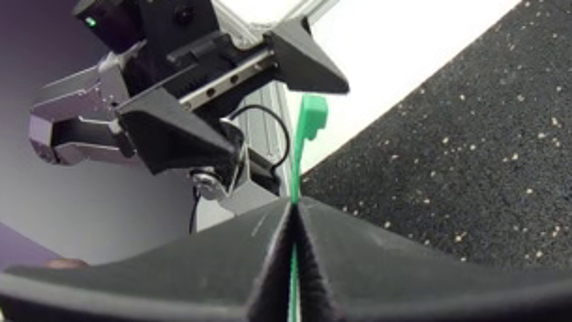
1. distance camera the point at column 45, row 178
142.4 cm.
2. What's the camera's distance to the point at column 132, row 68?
33.4 cm.
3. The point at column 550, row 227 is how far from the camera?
29.9 cm.
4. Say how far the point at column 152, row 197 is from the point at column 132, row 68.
155.4 cm.
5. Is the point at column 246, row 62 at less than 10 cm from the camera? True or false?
False.
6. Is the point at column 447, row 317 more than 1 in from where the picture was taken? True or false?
True.
